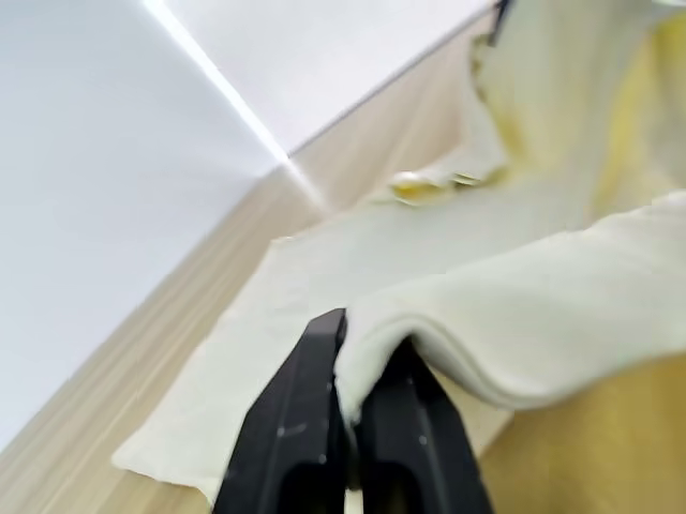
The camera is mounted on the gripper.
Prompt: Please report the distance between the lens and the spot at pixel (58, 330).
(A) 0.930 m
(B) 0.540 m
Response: (B) 0.540 m

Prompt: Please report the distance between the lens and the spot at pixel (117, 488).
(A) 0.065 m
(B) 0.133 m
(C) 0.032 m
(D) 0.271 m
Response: (D) 0.271 m

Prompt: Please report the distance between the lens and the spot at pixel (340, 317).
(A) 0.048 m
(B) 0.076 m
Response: (B) 0.076 m

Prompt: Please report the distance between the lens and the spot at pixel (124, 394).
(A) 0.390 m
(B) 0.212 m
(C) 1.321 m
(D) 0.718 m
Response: (A) 0.390 m

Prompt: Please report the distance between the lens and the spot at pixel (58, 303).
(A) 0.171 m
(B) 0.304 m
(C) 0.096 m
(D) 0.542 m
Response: (D) 0.542 m

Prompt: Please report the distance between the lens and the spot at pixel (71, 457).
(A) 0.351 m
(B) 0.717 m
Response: (A) 0.351 m

